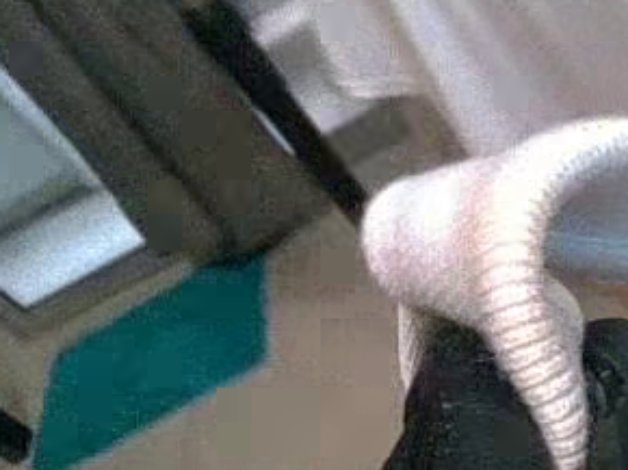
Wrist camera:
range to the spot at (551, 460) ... 6.5 cm
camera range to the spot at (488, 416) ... 6.6 cm
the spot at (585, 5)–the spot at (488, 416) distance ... 47.5 cm
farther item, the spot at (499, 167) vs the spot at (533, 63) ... The spot at (533, 63)
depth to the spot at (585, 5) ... 49.5 cm
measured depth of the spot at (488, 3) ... 54.0 cm
